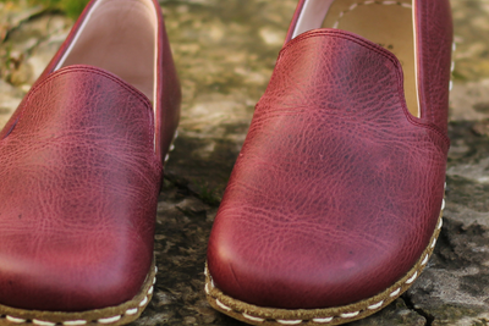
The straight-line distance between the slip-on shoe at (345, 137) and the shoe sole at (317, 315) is 8 centimeters.
